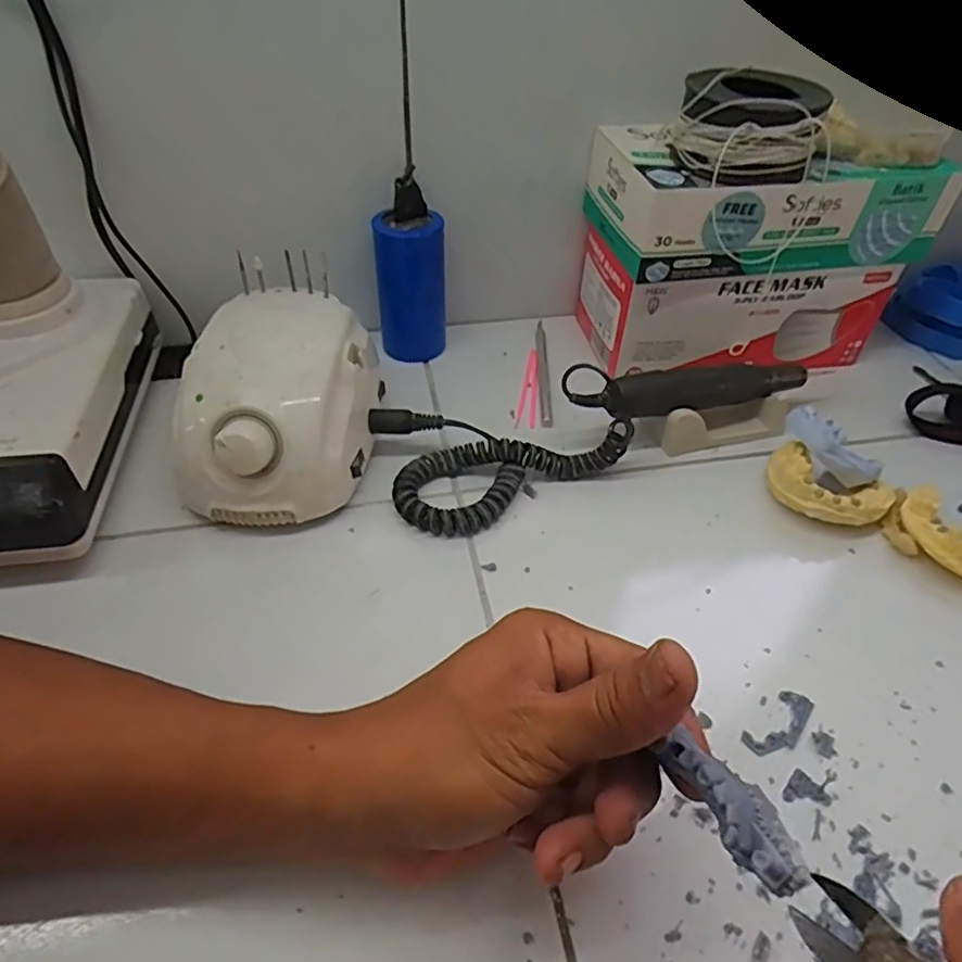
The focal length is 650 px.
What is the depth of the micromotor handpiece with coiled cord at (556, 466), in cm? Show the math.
Endpoints: (421, 531), (794, 364)
Actual size ≈ 26.6 cm
Size in pixels = √((794 − 421)² + (531 − 364)²) = 409 px
Distance = focal length × actual size ÷ size in pixels = 650 × 26.6 ÷ 409 = 42.3 cm
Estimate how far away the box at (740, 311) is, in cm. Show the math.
Endpoints: (577, 298), (870, 336)
Actual size ≈ 22.3 cm
Size in pixels = √((870 − 577)² + (336 − 298)²) = 295 px
Distance = focal length × actual size ÷ size in pixels = 650 × 22.3 ÷ 295 = 49.1 cm
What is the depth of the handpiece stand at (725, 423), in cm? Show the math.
Endpoints: (661, 436), (789, 410)
Actual size ≈ 8.8 cm
Size in pixels = √((789 − 661)² + (436 − 410)²) = 131 px
Distance = focal length × actual size ÷ size in pixels = 650 × 8.8 ÷ 131 = 43.7 cm
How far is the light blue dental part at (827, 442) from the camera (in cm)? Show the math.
Endpoints: (787, 413), (870, 484)
Actual size ≈ 6.6 cm
Size in pixels = √((870 − 787)² + (484 − 413)²) = 109 px
Distance = focal length × actual size ÷ size in pixels = 650 × 6.6 ÷ 109 = 39.4 cm
